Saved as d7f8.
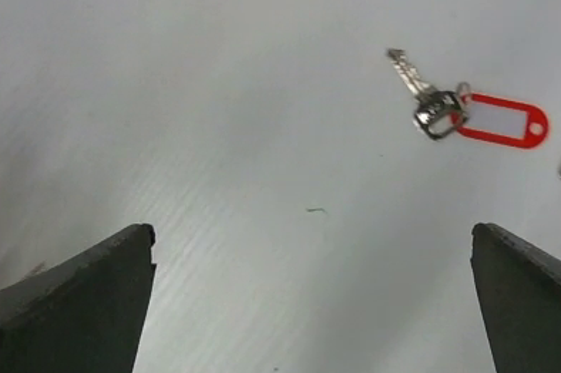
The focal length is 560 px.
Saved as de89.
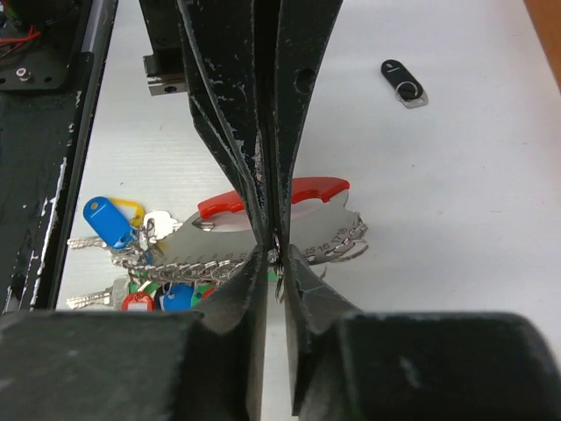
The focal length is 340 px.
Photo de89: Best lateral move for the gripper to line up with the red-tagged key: left.
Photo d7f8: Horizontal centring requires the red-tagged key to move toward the left.
